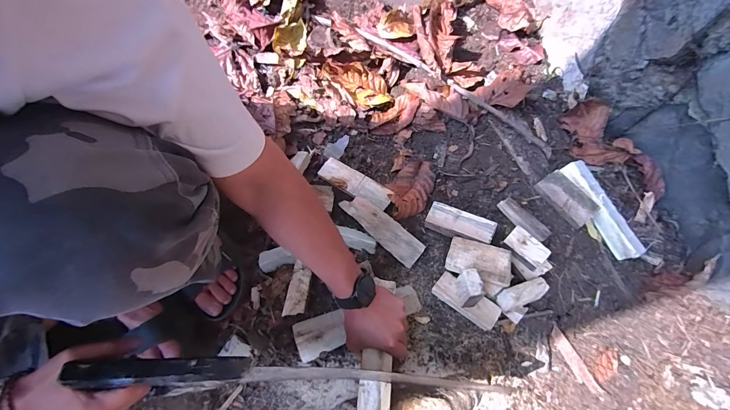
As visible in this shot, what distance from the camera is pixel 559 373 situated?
51.3 centimetres

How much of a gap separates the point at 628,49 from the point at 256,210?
69.8 cm

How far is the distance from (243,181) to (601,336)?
1.972 feet

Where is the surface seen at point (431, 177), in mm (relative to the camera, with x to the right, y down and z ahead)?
(131, -54, 630)

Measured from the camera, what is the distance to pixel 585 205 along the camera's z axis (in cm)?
56.7

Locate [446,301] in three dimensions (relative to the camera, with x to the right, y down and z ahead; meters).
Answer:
(0.140, 0.165, 0.543)

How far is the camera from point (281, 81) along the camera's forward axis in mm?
706

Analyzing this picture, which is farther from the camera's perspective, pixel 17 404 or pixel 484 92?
pixel 484 92

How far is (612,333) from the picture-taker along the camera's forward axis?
1.717ft

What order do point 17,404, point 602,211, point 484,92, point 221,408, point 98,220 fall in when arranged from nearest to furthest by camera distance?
point 98,220 → point 17,404 → point 221,408 → point 602,211 → point 484,92

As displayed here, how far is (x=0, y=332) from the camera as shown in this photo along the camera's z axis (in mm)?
406

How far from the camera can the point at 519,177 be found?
628 mm

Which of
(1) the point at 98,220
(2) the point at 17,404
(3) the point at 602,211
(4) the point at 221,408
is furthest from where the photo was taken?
(3) the point at 602,211

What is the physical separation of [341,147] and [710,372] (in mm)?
695

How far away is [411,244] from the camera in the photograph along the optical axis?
562mm

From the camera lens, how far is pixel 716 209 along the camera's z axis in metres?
0.513

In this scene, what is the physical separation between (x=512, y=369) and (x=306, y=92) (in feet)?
2.133

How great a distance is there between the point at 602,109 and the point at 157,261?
0.727 m

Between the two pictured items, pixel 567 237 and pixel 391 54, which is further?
pixel 391 54

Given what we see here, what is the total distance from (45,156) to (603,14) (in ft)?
2.725

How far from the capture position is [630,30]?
570 mm

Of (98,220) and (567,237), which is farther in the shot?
(567,237)

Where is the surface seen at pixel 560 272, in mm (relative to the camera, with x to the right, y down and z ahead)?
(344, 119, 562)
